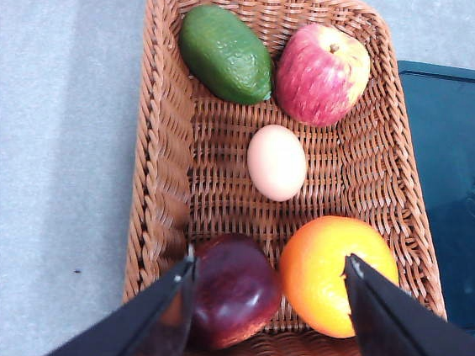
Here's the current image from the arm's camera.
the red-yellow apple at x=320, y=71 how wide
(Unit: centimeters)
I'd estimate 7 cm.
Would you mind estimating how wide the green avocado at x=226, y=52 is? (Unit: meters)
Roughly 0.06 m.
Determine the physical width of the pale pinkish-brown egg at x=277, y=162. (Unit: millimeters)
Around 44 mm, I'd say.
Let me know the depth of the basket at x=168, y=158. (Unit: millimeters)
255 mm, roughly.
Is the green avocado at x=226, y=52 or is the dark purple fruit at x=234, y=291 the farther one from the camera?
I think the green avocado.
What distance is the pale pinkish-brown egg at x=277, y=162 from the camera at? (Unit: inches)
11 in from the camera.
